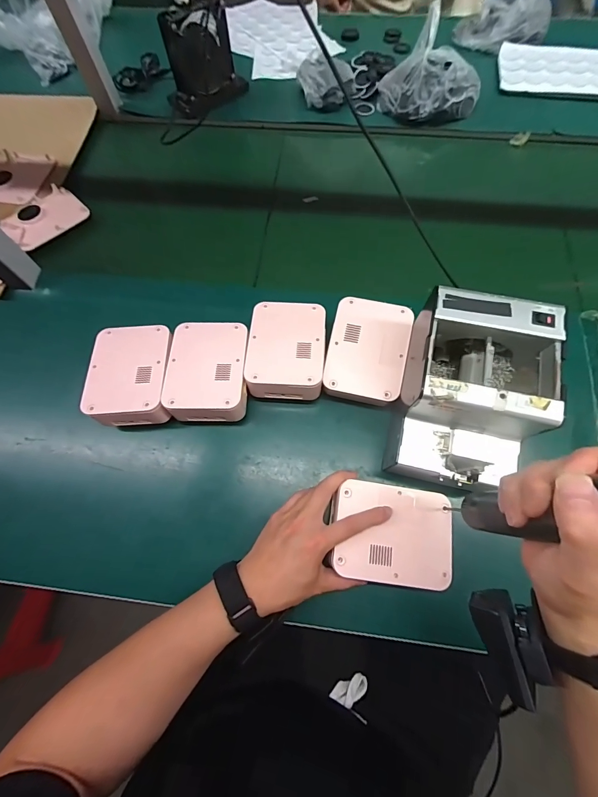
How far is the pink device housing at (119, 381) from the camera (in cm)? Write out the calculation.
Edge pixels: (124, 327), (124, 425)
Real span ≈ 13.1 cm
Apparent span = 425 − 327 = 98 px
Focal length ≈ 340 px
Depth = focal length × real span ÷ apparent span = 340 × 13.1 ÷ 98 = 45.4 cm
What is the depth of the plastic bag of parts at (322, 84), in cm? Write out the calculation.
Edge pixels: (319, 49), (319, 110)
Real span ≈ 12.3 cm
Apparent span = 110 − 49 = 61 px
Depth = focal length × real span ÷ apparent span = 340 × 12.3 ÷ 61 = 68.6 cm
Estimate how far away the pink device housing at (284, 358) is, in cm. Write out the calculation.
Edge pixels: (284, 302), (284, 399)
Real span ≈ 13.3 cm
Apparent span = 399 − 302 = 97 px
Depth = focal length × real span ÷ apparent span = 340 × 13.3 ÷ 97 = 46.6 cm
